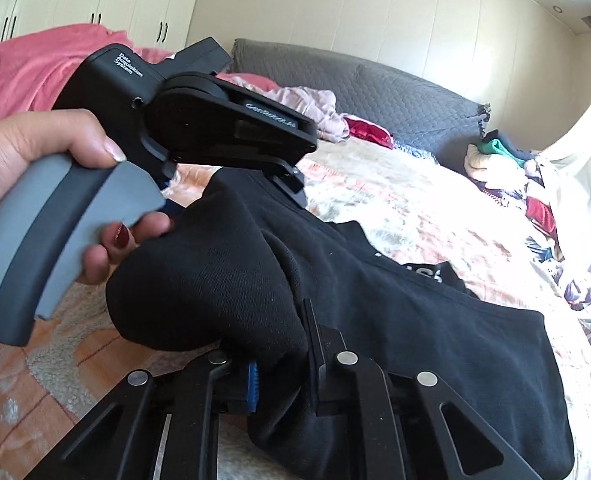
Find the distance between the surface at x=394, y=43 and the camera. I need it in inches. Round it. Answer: The surface at x=394, y=43 sits about 62 inches away.
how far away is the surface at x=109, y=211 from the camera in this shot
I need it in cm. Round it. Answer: The depth is 9 centimeters.
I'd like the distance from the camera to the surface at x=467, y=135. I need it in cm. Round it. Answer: Roughly 153 centimeters.
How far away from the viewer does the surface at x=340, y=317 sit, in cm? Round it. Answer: Approximately 17 centimeters.
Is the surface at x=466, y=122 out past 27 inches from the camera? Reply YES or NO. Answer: YES
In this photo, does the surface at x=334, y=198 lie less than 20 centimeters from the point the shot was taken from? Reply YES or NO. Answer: NO
